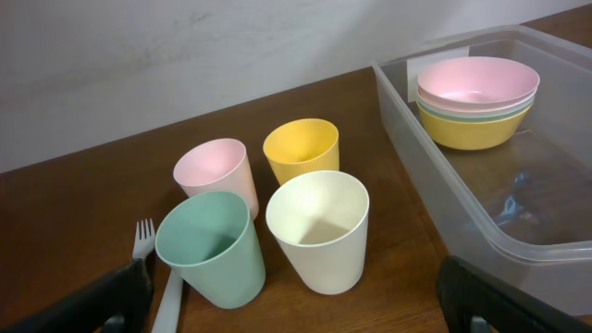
[request] From the camera's spot, on which side of the pale green cup @ (208,249) should I tell someone to look for the yellow cup @ (301,144), left or right?
[reply] right
[request] If the picture loses rows of pixels from its top, does the yellow cup @ (301,144) outlast the pale green cup @ (208,249)?
[reply] no
[request] Which has less clearance from the photo's bottom edge, the pale green cup @ (208,249) or the pink cup @ (213,169)?
[reply] the pale green cup
[request] Splitting the photo into two halves along a vertical line through the gripper, is the pink cup @ (213,169) missing from the right or left part?
[reply] right
